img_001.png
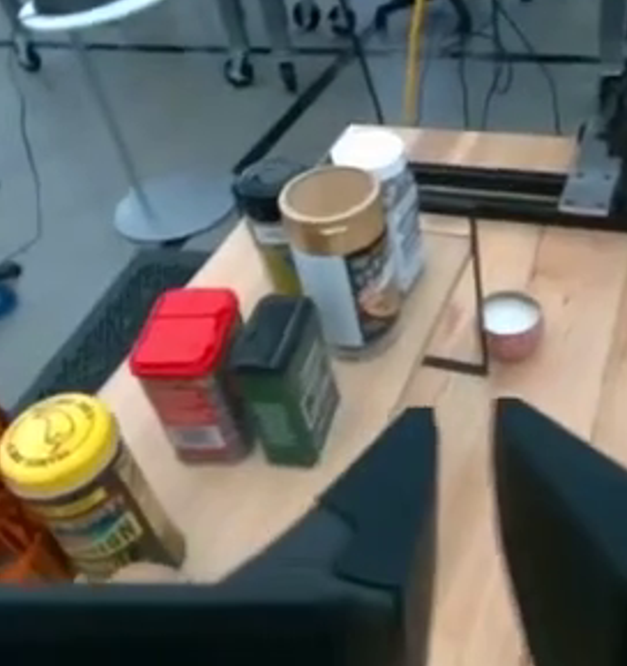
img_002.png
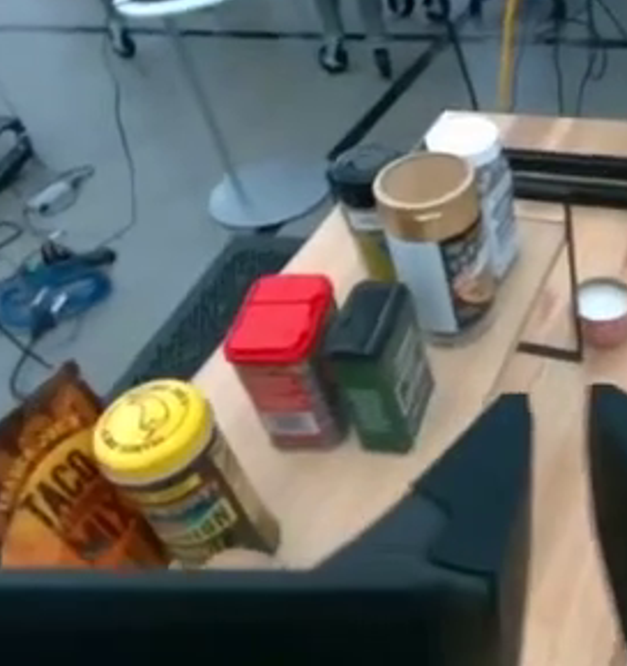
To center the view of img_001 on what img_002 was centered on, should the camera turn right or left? left
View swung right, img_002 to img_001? yes
